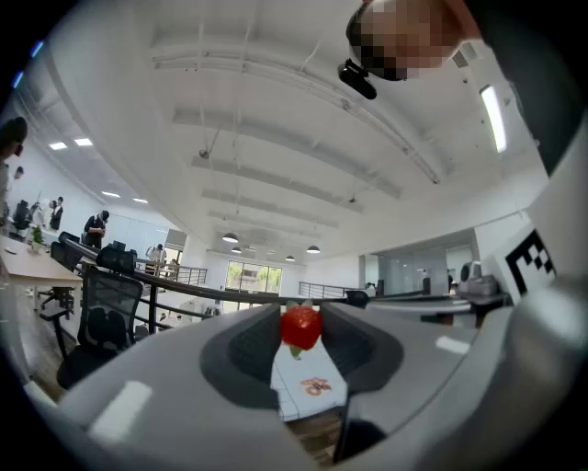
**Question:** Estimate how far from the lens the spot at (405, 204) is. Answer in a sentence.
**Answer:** Its depth is about 3.28 meters.

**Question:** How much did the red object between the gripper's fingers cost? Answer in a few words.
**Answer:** Can't tell from the photo.

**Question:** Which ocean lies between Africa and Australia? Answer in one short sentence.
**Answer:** The Indian Ocean lies between Africa and Australia.

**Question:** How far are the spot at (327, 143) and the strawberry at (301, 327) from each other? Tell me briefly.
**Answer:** Around 3.00 meters, point to point.

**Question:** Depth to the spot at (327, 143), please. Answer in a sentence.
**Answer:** The spot at (327, 143) sits about 2.38 meters away.

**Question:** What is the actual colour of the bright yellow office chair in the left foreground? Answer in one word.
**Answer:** Black

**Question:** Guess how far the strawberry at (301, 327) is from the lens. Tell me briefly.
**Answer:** 0.09 meters from the camera.

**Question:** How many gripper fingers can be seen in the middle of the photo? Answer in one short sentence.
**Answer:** There are two gripper fingers.

